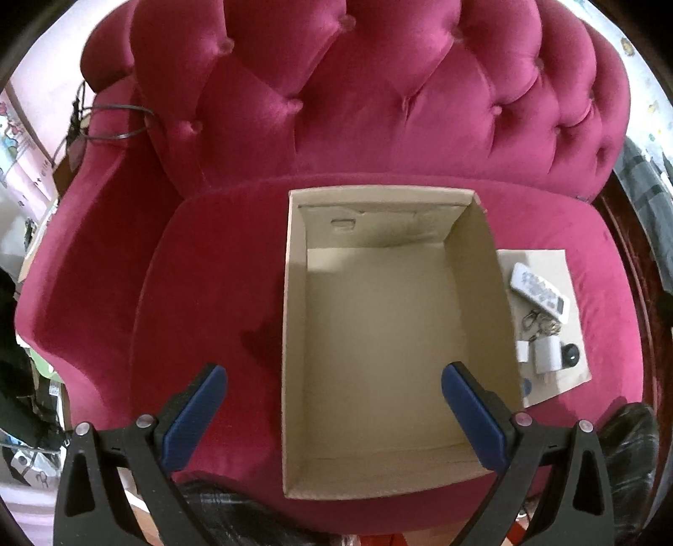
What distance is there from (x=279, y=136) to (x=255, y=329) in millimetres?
312

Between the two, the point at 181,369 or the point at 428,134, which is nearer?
the point at 181,369

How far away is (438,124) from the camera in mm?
336

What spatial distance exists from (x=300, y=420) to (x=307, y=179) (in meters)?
0.39

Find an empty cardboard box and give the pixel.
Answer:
(293, 335)

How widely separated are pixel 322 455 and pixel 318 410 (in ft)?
0.19

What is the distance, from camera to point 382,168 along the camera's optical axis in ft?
1.40

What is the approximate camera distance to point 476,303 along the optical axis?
0.876ft

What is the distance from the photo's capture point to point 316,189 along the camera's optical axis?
0.26m

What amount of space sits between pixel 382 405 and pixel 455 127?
1.436 feet

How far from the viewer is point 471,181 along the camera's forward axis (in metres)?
0.41

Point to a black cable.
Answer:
[74, 122]

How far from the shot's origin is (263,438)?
0.27 m

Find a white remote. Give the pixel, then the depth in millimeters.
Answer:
(537, 292), 290 millimeters

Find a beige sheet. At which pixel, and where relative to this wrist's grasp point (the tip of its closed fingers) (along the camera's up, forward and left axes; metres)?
(541, 260), offset (0.082, 0.192, -0.349)

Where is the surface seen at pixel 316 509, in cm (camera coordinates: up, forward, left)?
(-26.4, 22.7, 1.8)

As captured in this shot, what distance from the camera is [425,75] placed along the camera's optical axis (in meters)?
0.27

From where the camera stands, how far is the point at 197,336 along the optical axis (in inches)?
12.57

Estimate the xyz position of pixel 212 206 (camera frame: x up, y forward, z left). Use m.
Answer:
(0.153, 0.426, 0.220)

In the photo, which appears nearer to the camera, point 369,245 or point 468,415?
point 468,415

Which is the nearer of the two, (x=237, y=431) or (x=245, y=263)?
(x=237, y=431)
